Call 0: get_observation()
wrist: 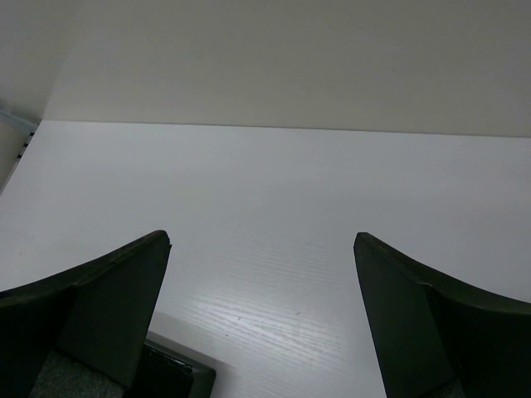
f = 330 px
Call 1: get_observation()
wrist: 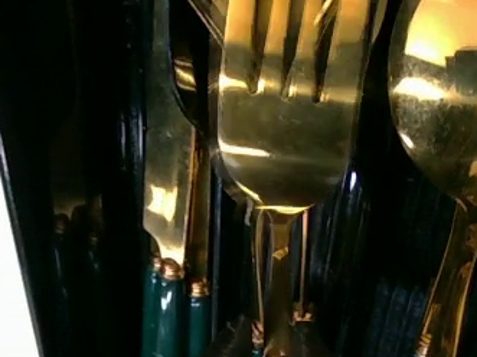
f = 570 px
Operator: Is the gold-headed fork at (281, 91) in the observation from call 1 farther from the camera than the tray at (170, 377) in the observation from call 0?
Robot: no
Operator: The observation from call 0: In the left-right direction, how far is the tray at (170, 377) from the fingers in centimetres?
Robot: 10.4 cm to the left
